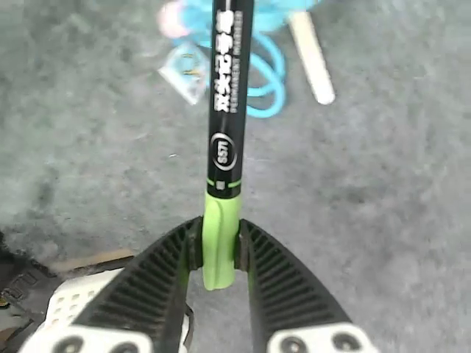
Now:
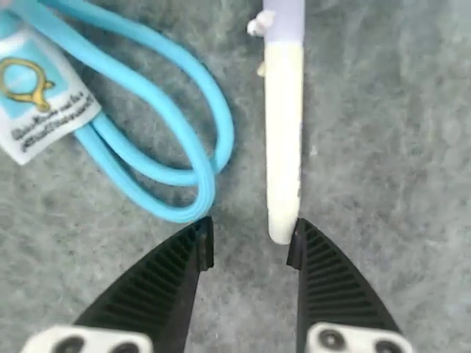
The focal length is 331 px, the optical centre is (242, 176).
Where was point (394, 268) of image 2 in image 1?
[408, 104]
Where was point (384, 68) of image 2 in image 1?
out of view
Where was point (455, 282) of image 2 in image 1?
[455, 101]
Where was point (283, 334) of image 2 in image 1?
[352, 171]
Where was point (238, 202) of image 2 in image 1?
[296, 91]
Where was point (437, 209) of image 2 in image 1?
[420, 56]
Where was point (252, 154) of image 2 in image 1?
[295, 59]
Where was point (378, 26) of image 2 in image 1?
out of view
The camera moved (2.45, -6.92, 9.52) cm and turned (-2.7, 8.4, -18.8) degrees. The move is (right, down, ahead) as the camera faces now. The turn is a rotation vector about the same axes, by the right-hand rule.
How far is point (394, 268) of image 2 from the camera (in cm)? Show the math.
In image 1: (408, 104)
Lens distortion: small
With the camera's turn undone = (408, 104) rotated by (2.7, -8.4, 18.8) degrees = (368, 140)
Disparity in y = 140 − 268 = -128 px
Pixels from centre = 140 − 176 = -36 px
Depth = (focal length × move down − pixels from centre × move ahead) ÷ disparity = (331 × (-6.92) − (-36) × 9.52) ÷ (-128) = (-2290.52 − (-342.72)) ÷ (-128) = -1947.8 ÷ (-128) = 15.2 cm
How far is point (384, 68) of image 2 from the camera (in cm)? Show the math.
In image 1: out of view, so can't triangulate
Depth by eye ≈ 12.2 cm
